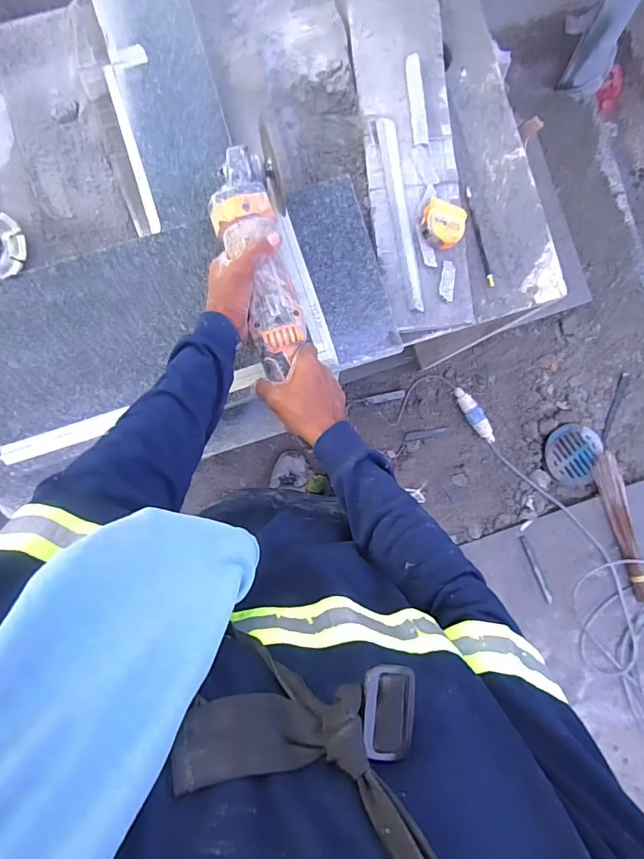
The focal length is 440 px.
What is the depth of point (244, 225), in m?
0.498
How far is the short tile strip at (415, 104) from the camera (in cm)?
62.6
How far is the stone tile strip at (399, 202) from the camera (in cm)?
63.0
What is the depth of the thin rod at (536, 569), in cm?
138.9
